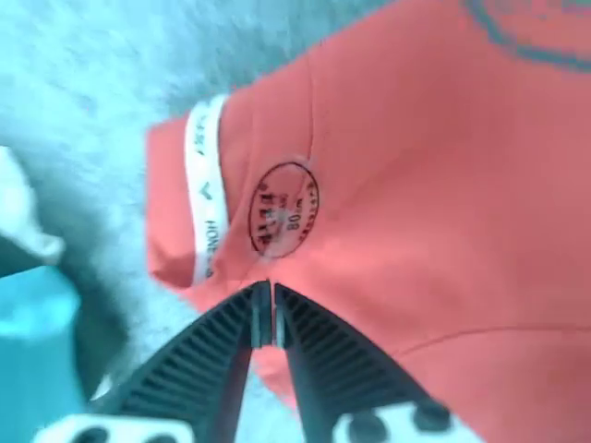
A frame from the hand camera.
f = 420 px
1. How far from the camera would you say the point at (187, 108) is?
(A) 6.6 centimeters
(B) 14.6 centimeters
B
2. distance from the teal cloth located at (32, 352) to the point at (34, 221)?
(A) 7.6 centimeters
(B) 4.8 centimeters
B
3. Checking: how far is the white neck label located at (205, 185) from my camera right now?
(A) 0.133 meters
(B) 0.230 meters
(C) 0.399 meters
A
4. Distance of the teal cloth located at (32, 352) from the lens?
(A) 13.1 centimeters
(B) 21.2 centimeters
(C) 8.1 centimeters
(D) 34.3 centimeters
A
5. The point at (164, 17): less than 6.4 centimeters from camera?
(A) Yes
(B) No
B
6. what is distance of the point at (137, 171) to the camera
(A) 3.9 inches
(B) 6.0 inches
B
